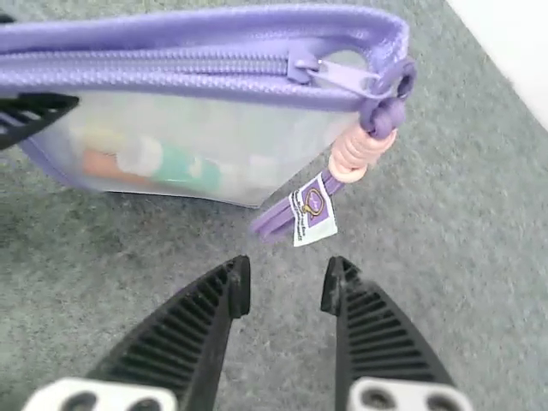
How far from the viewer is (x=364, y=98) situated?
0.395 ft

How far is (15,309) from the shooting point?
0.834 ft

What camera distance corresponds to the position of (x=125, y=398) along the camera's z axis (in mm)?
65

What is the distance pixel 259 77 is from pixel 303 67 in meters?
0.014

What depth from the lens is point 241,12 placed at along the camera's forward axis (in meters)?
0.106

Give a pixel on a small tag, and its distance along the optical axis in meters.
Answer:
[312,210], 0.191 meters

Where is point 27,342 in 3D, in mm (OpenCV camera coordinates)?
(-167, 89, 252)

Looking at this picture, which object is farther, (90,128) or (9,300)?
(9,300)

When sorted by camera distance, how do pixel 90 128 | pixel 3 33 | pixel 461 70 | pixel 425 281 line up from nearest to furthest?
pixel 3 33 < pixel 90 128 < pixel 425 281 < pixel 461 70

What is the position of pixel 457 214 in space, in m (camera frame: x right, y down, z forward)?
(0.173, 0.008, 0.384)

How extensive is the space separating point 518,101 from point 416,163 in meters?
0.175

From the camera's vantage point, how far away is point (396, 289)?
0.344 metres

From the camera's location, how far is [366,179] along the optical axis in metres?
0.360

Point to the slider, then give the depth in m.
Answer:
(301, 69), 0.115 m

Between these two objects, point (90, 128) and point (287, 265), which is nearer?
point (90, 128)

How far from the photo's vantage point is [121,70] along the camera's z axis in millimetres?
109

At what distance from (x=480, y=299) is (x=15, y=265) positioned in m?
0.387

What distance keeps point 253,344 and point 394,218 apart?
17.0 centimetres

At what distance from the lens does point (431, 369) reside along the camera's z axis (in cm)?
8.4
